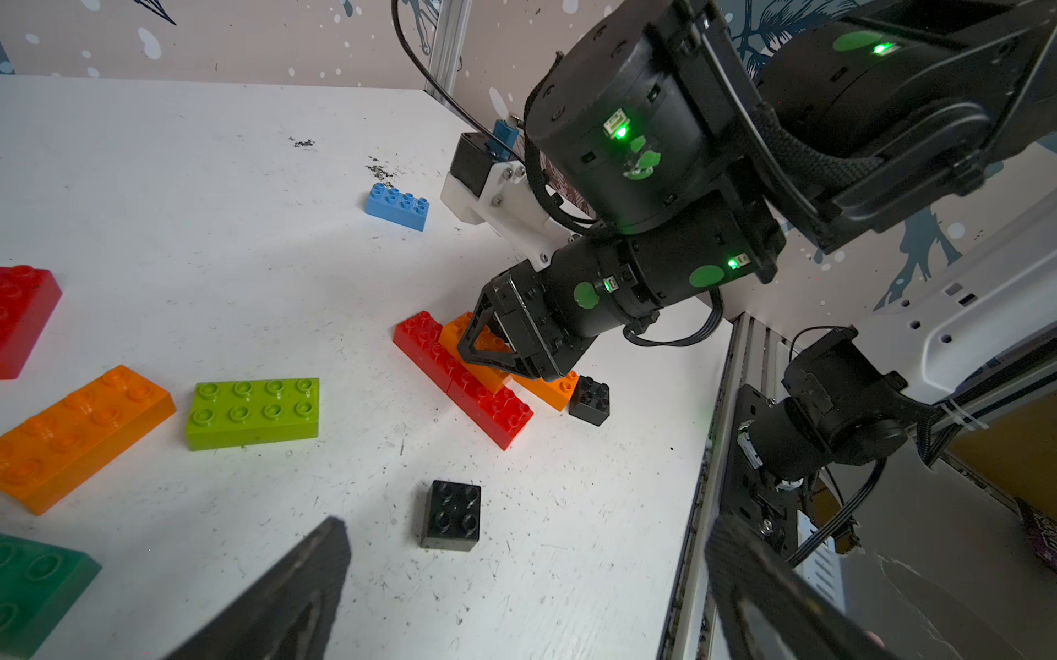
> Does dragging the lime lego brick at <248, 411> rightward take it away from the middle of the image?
no
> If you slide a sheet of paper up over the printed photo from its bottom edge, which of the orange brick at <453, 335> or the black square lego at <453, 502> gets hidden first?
the black square lego
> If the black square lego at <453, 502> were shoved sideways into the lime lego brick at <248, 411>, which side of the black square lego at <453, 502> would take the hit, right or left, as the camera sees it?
left
